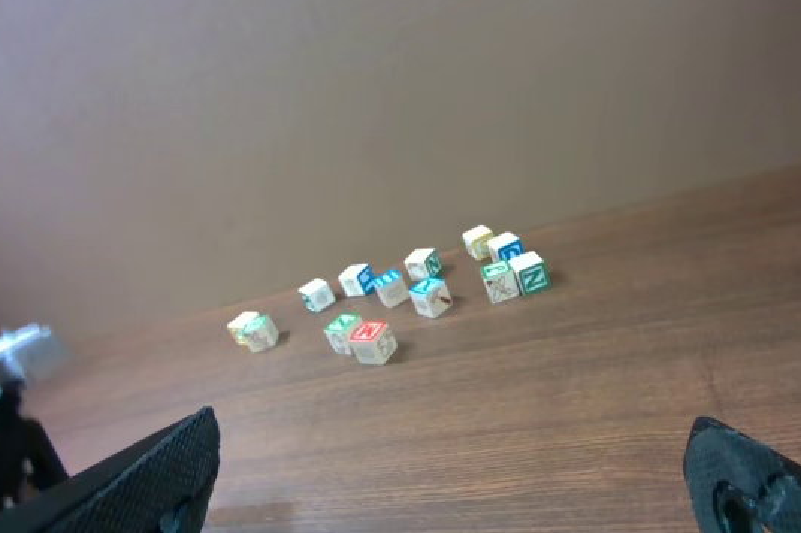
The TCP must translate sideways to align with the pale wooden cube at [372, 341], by 7.7 cm to the left.
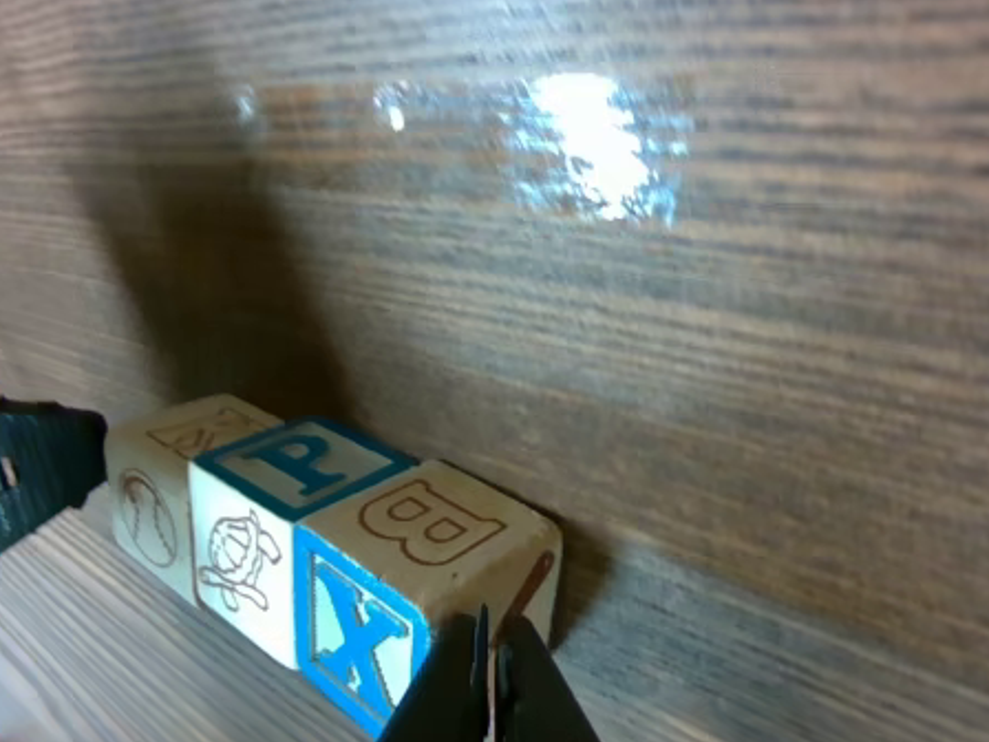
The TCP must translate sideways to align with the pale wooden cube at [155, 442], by 6.3 cm to the left.
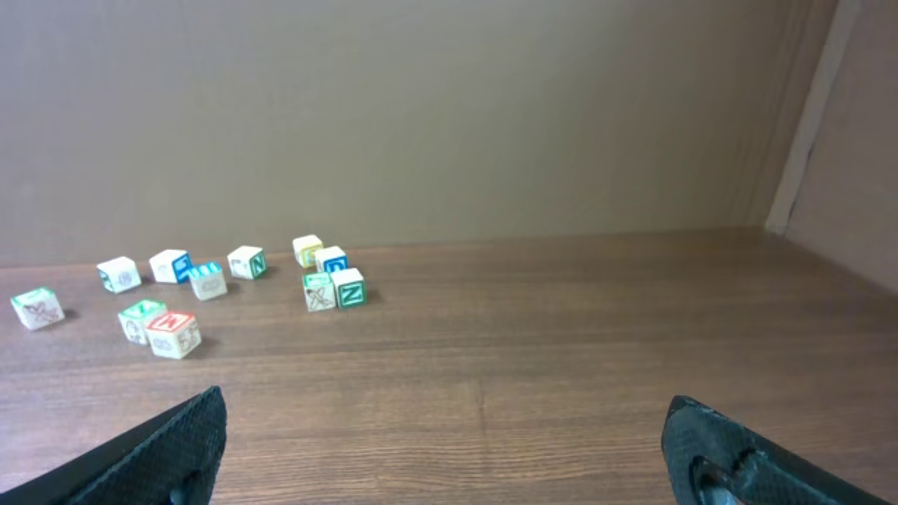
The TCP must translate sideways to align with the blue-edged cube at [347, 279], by 10.6 cm to the left.
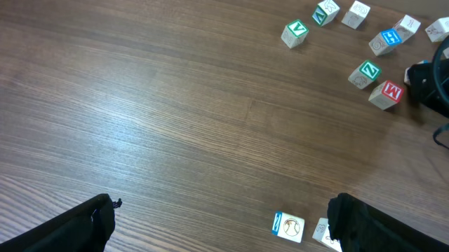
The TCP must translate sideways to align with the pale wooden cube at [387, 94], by 25.6 cm to the right.
